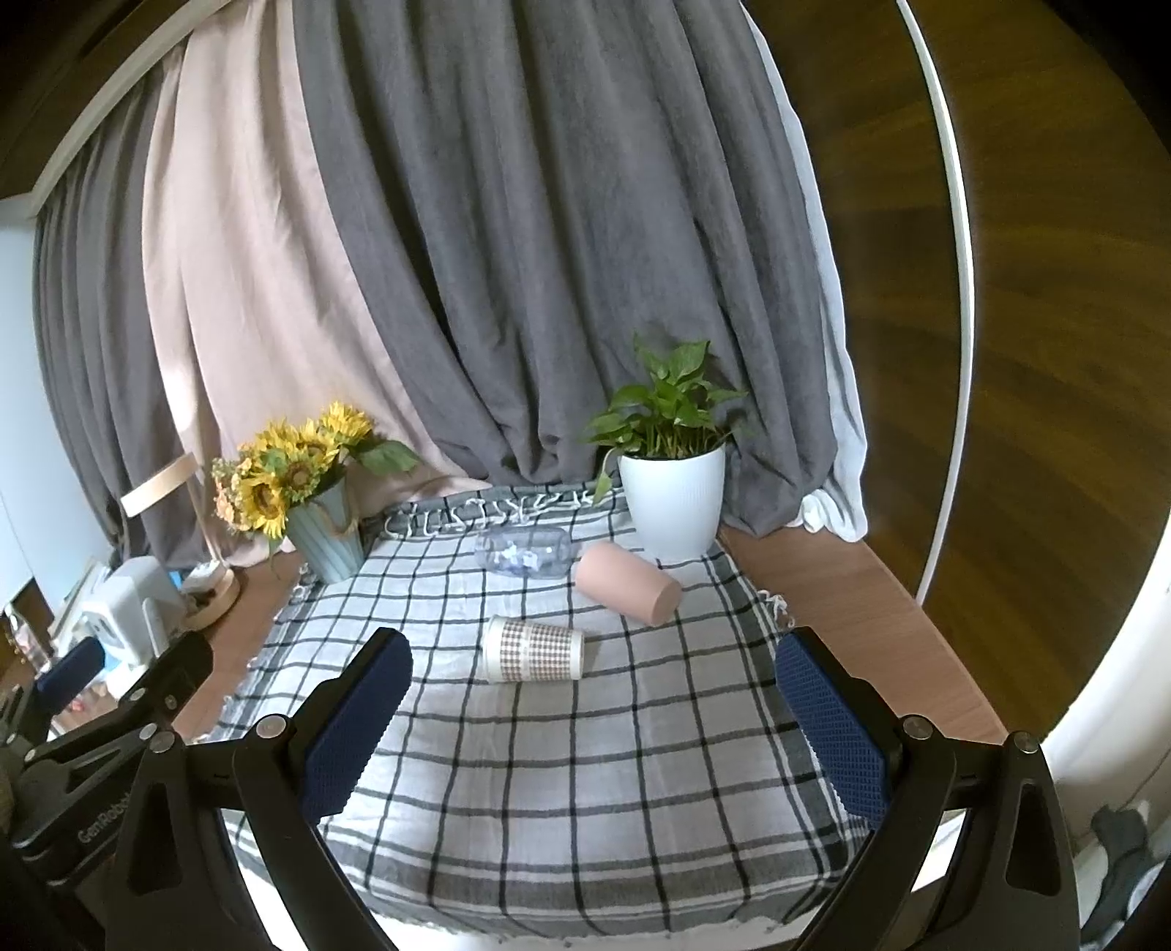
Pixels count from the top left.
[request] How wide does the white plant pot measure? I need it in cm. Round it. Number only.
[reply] 12
